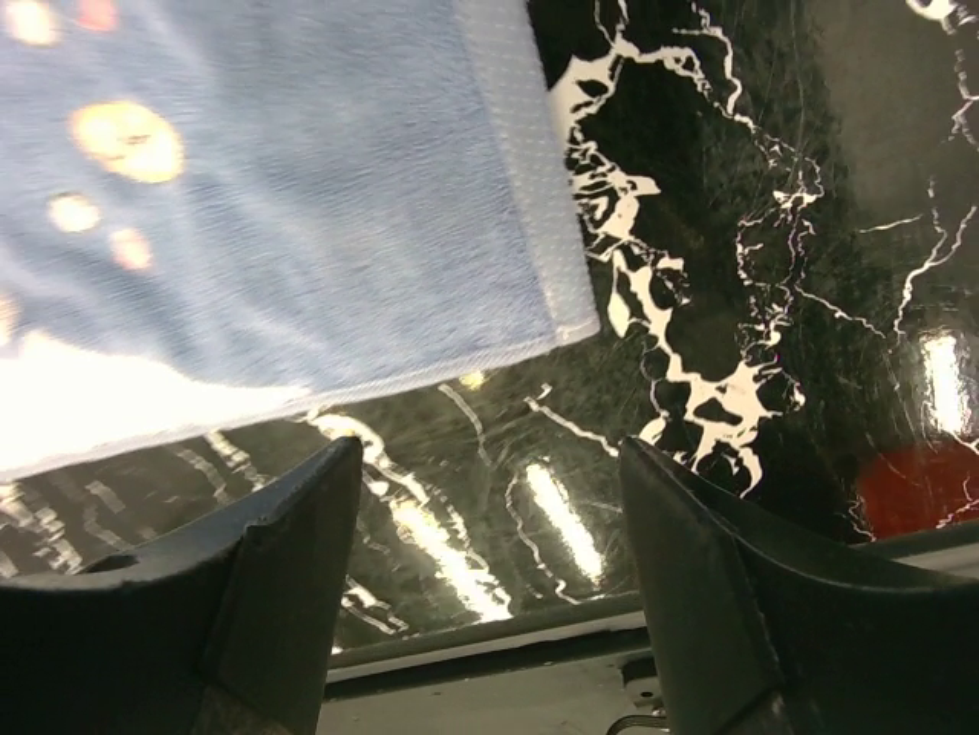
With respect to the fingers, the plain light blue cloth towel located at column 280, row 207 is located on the left.
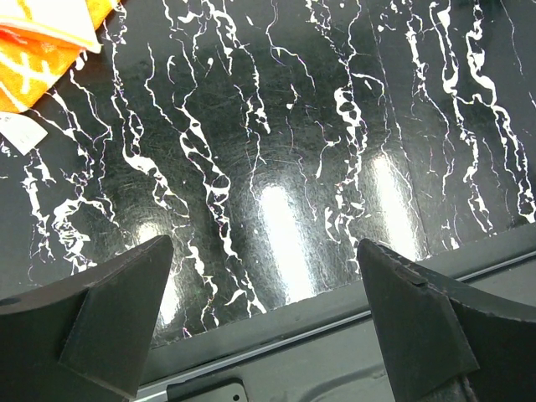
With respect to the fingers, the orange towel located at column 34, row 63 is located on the left.
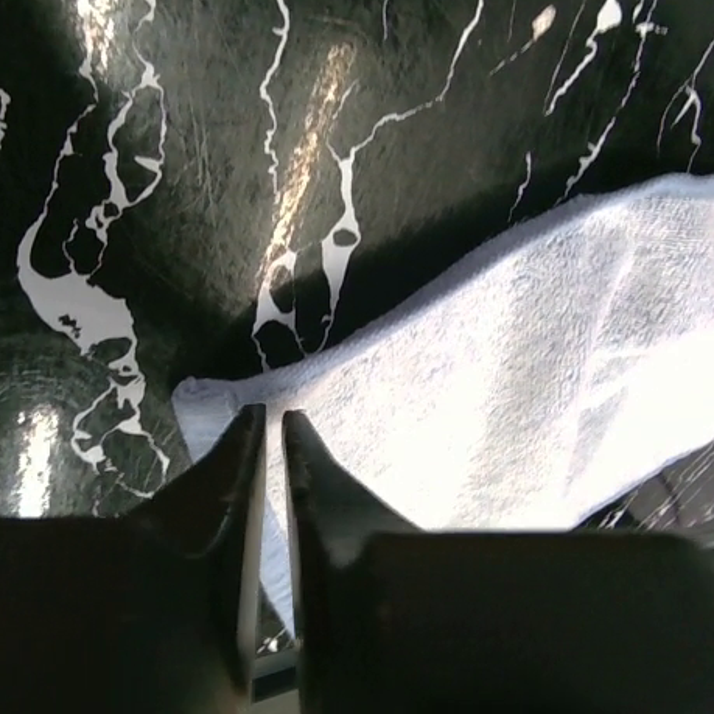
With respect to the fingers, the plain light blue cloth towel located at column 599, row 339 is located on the right.
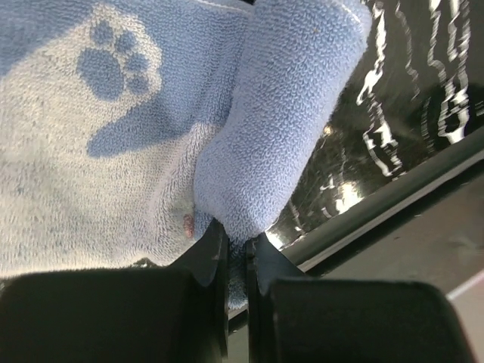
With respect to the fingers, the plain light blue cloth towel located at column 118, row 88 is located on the left.
